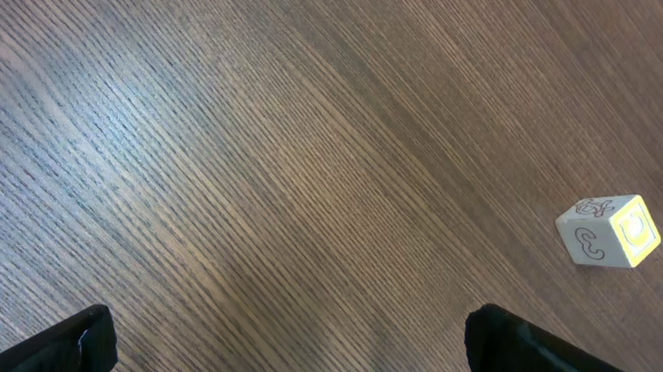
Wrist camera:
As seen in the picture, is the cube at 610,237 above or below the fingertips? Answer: Above.
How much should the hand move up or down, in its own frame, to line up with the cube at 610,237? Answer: 3.5 centimeters down.
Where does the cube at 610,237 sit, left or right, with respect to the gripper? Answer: Right.
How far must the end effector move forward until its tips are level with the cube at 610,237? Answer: 9.5 centimeters.
